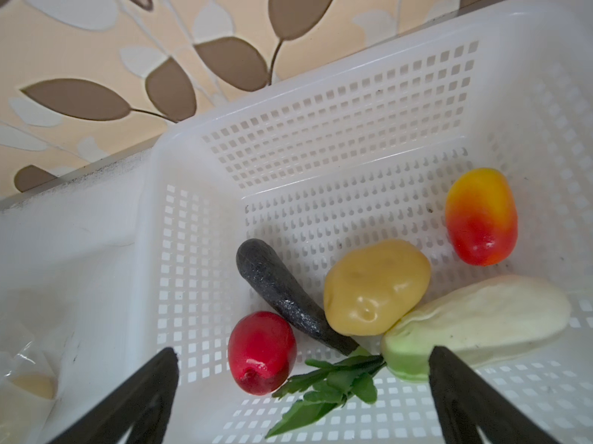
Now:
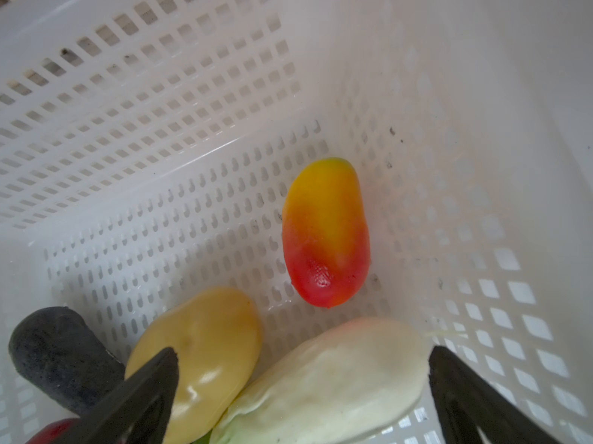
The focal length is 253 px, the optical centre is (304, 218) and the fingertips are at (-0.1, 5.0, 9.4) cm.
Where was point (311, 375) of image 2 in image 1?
[475, 300]
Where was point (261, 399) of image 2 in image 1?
[432, 312]
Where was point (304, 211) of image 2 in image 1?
[475, 193]
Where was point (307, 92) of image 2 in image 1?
[463, 128]
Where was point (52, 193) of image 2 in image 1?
[267, 169]
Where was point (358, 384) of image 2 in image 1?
[518, 307]
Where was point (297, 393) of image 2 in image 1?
[464, 309]
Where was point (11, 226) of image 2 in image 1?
[238, 184]
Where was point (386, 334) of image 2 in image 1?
[536, 281]
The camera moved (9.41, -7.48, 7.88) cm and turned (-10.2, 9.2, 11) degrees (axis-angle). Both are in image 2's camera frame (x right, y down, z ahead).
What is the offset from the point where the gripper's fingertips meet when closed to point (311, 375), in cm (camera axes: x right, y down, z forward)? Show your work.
Match in image 1: (475, 300)
Lens distortion: small
Corrected for the turn = (475, 300) rotated by (10.2, -9.2, -11) degrees = (424, 222)
Disparity in y = 222 - 375 = -153 px
Pixels from centre = 222 - 218 = 4 px
Depth = (focal length * move down - pixels from centre * move ahead) / disparity = (253 * (-7.48) - 4 * 7.88) / (-153) = (-1892.44 - 31.52) / (-153) = -1923.96 / (-153) = 12.6 cm
Right of the camera: about 0.3 cm
Down from the camera: about 7.4 cm
Offset = (right, down, depth) - fingertips = (0.3, 7.4, 12.6) - (-0.1, 5.0, 9.4) = (0.4, 2.4, 3.2) cm
Would closing now pinch that exact spot? no
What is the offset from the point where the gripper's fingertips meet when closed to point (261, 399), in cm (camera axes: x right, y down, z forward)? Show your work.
Match in image 1: (432, 312)
Lens distortion: small
Corrected for the turn = (432, 312) rotated by (10.2, -9.2, -11) degrees = (390, 240)
Disparity in y = 240 - 399 = -159 px
Pixels from centre = 240 - 218 = 22 px
Depth = (focal length * move down - pixels from centre * move ahead) / disparity = (253 * (-7.48) - 22 * 7.88) / (-159) = (-1892.44 - 173.36) / (-159) = -2065.8 / (-159) = 13.0 cm
Right of the camera: about -2.2 cm
Down from the camera: about 8.7 cm
Offset = (right, down, depth) - fingertips = (-2.2, 8.7, 13.0) - (-0.1, 5.0, 9.4) = (-2.1, 3.7, 3.6) cm
Would closing now pinch that exact spot? no
